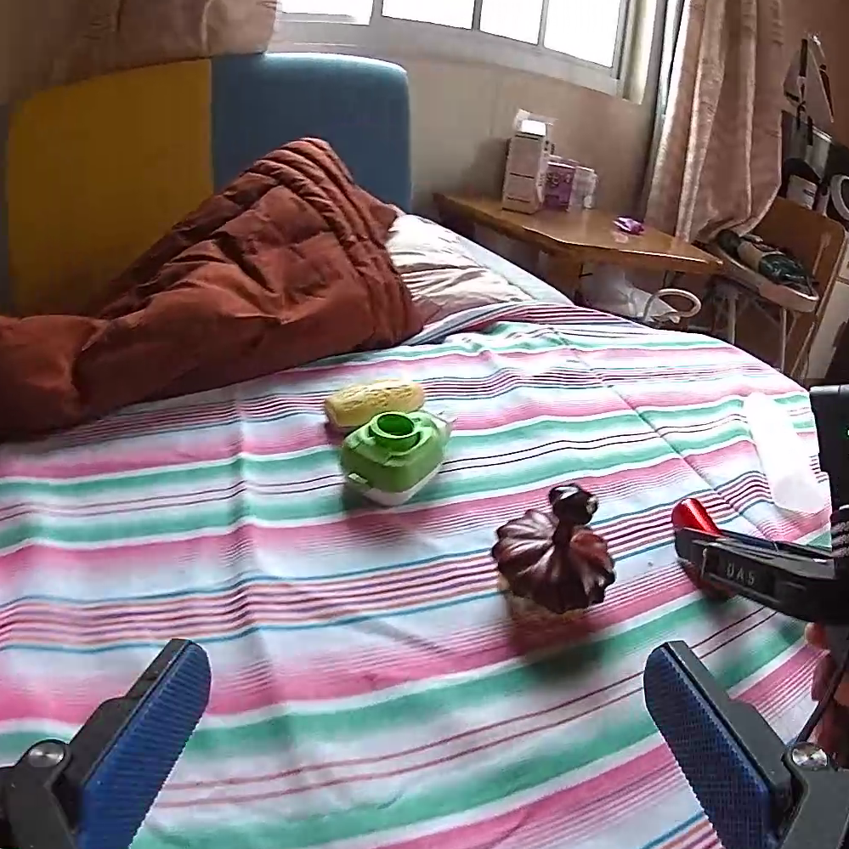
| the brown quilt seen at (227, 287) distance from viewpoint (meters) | 0.391 |
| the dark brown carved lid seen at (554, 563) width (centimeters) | 5.3 |
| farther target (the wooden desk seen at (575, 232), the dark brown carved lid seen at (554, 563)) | wooden desk |
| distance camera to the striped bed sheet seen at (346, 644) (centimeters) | 23.4 |
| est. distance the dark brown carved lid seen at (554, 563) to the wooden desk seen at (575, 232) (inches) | 36.3 |
